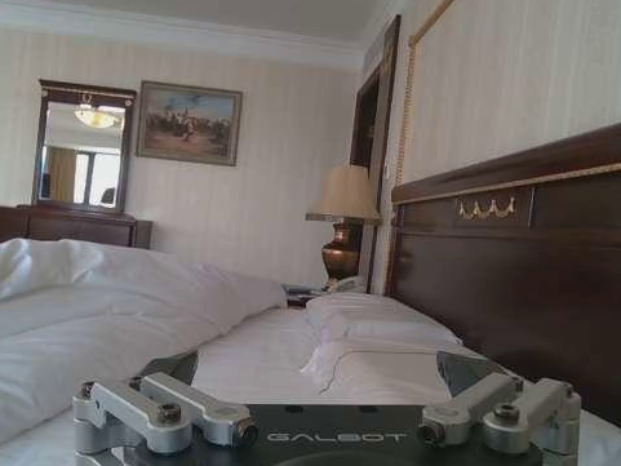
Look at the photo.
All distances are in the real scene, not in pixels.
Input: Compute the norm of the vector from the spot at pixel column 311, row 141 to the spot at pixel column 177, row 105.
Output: 1094mm.
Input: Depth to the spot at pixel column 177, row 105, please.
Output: 3959mm.
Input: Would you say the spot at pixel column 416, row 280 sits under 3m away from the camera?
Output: Yes.
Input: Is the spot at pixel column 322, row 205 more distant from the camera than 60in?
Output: Yes.
